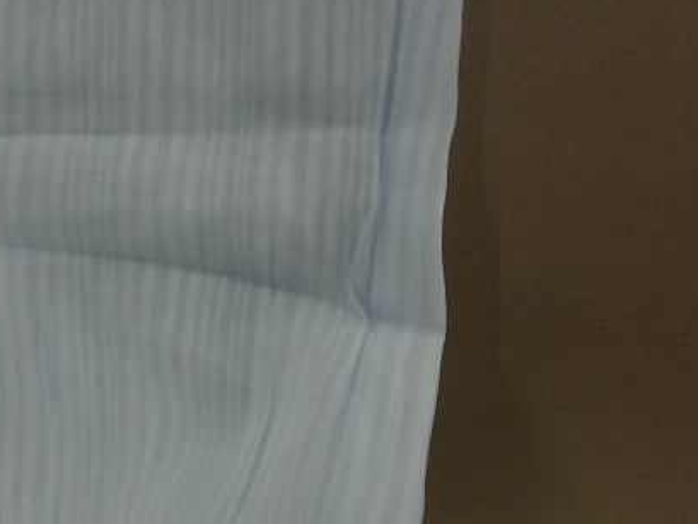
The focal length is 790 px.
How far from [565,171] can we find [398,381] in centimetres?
6.3

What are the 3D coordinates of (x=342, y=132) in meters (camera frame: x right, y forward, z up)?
(-0.002, 0.188, 0.031)

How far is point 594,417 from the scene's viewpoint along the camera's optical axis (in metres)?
0.20

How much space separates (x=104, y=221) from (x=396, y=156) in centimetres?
7.3

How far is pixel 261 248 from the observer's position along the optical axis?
0.19 metres

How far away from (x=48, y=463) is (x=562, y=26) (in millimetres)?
165

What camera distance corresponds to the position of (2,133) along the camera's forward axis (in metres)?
0.19

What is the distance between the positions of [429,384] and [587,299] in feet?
0.14

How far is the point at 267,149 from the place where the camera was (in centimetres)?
18.9

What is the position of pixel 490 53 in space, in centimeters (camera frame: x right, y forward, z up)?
(3.3, 18.7, 4.9)

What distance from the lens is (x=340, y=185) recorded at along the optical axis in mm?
189

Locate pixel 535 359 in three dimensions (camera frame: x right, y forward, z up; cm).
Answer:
(4.4, 19.3, -2.3)

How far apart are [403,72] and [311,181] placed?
1.31 inches

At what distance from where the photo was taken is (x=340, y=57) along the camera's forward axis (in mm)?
187

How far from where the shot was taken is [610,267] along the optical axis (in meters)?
0.19

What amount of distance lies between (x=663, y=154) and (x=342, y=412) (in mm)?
96

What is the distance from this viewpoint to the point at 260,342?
193mm

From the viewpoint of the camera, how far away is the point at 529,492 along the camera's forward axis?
197mm
